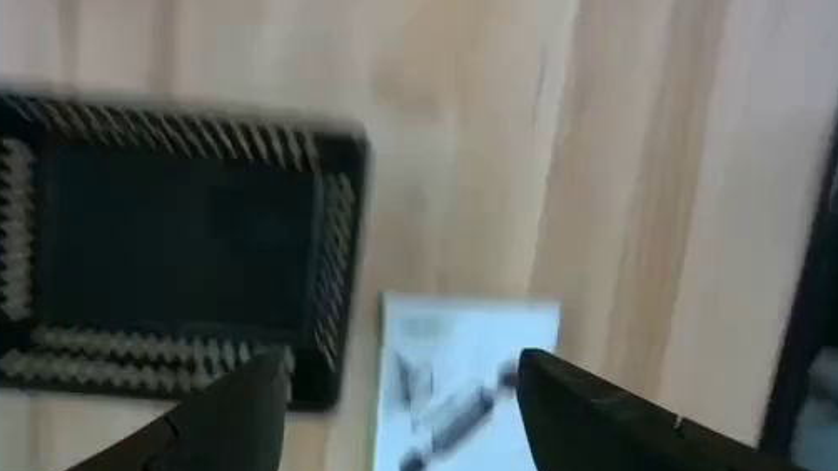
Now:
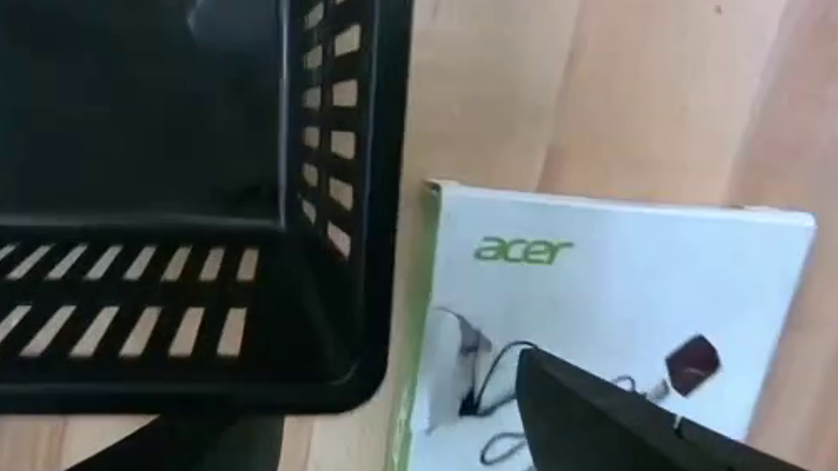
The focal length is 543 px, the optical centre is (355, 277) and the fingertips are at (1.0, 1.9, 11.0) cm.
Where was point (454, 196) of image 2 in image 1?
[393, 300]
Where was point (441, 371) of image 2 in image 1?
[391, 384]
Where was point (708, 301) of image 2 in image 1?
[513, 347]
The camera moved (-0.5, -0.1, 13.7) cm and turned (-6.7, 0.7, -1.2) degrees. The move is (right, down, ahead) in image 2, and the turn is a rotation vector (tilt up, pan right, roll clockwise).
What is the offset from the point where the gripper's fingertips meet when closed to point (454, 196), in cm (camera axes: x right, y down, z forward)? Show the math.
Match in image 1: (393, 300)
Lens distortion: small
Without the rotation = (393, 300) rotated by (6.7, -0.7, 1.2) degrees = (387, 237)
Shift in x = 387 - 454 = -67 px
Pixels from centre = 387 - 355 = 32 px
Depth = (focal length * move right - pixels from centre * move ahead) / shift = (543 * (-0.5) - 32 * 13.7) / (-67) = (-271.5 - 438.4) / (-67) = -709.9 / (-67) = 10.6 cm
Right of the camera = (x - centre x) * depth / focal length = (454 - 355) * 10.6 / 543 = 1.9 cm
Down from the camera = (y - centre y) * depth / focal length = (196 - 277) * 10.6 / 543 = -1.6 cm
Offset = (right, down, depth) - fingertips = (1.9, -1.6, 10.6) - (1.0, 1.9, 11.0) = (0.9, -3.5, -0.4) cm
Would closing now pinch that exact spot? no
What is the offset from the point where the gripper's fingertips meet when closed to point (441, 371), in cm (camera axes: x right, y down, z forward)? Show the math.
Match in image 1: (391, 384)
Lens distortion: small
Without the rotation = (391, 384) rotated by (6.7, -0.7, 1.2) degrees = (382, 320)
Shift in x = 382 - 441 = -59 px
Pixels from centre = 382 - 355 = 27 px
Depth = (focal length * move right - pixels from centre * move ahead) / shift = (543 * (-0.5) - 27 * 13.7) / (-59) = (-271.5 - 369.9) / (-59) = -641.4 / (-59) = 10.9 cm
Right of the camera = (x - centre x) * depth / focal length = (441 - 355) * 10.9 / 543 = 1.7 cm
Down from the camera = (y - centre y) * depth / focal length = (371 - 277) * 10.9 / 543 = 1.9 cm
Offset = (right, down, depth) - fingertips = (1.7, 1.9, 10.9) - (1.0, 1.9, 11.0) = (0.7, 0.0, -0.1) cm
Would closing now pinch that exact spot? yes
